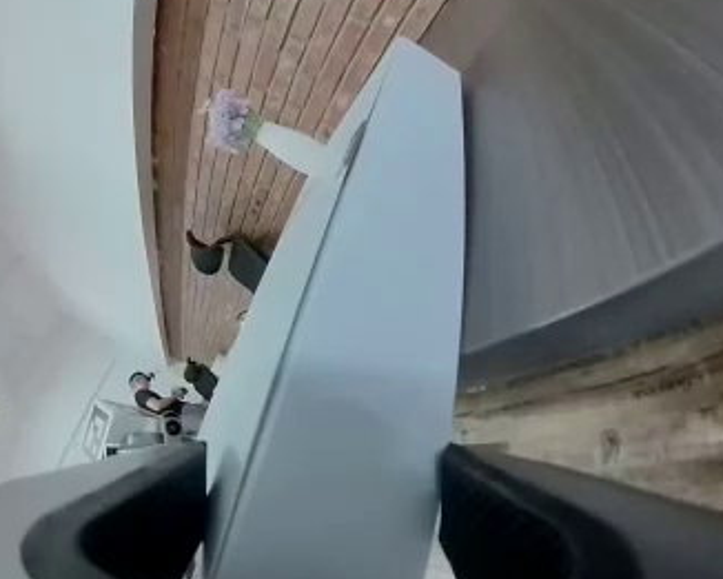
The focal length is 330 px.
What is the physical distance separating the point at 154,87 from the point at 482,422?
1565 mm

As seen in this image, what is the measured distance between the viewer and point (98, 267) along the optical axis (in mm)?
1872

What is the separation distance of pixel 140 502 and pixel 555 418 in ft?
3.307

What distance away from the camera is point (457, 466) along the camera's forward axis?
3.16 inches

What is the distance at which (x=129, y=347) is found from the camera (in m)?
3.657

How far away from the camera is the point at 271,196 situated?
1220mm

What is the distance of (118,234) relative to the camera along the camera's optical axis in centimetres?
144.0

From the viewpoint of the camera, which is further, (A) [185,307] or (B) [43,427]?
(B) [43,427]

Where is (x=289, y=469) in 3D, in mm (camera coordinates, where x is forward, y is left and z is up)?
(73, 16, -43)

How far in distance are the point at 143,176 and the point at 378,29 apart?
102.1 cm

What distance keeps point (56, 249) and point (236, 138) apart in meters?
2.329

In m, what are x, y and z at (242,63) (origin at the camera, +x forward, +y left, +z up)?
(0.798, 0.321, 0.648)

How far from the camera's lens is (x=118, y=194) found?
118.0 centimetres

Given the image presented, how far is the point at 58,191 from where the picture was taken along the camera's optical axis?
125.1cm

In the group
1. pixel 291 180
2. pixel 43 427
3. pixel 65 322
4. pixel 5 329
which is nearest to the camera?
pixel 291 180

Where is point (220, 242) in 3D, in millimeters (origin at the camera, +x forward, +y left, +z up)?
(1431, 643, 216)

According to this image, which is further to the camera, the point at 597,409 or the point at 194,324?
the point at 194,324

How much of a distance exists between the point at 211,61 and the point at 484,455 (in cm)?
111.3

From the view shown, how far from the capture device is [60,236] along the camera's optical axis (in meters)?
1.646

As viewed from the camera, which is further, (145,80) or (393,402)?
(145,80)

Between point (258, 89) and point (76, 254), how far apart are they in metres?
1.932

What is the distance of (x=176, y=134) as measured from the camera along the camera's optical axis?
1042mm

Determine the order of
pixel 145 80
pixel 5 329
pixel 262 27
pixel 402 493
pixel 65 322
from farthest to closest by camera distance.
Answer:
1. pixel 65 322
2. pixel 5 329
3. pixel 145 80
4. pixel 262 27
5. pixel 402 493
